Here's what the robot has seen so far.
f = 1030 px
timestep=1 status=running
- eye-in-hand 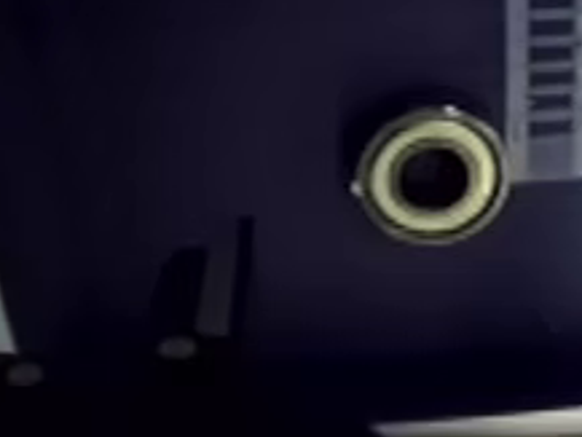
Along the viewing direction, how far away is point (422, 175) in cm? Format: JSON {"result_cm": 23.2}
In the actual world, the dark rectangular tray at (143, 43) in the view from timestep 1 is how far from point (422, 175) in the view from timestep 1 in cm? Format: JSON {"result_cm": 6.9}
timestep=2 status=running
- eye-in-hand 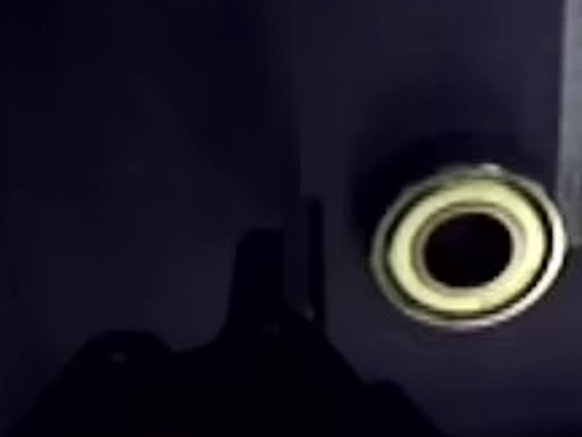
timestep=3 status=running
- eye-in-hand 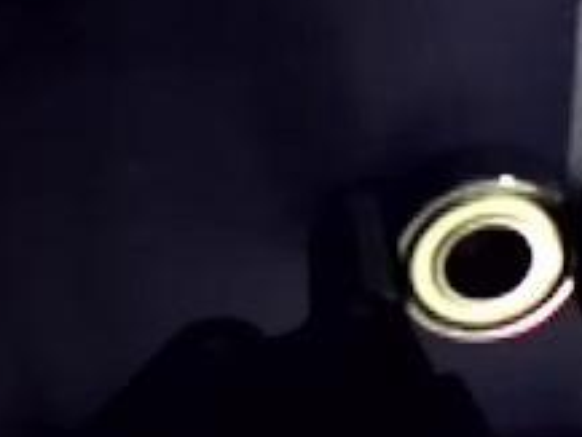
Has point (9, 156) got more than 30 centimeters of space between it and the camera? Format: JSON {"result": false}
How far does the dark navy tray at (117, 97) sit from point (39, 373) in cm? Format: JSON {"result_cm": 6.2}
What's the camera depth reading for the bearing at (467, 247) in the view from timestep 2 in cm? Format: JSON {"result_cm": 18.1}
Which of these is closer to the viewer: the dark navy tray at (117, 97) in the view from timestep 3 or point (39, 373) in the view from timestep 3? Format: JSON {"result": "dark navy tray at (117, 97) in the view from timestep 3"}
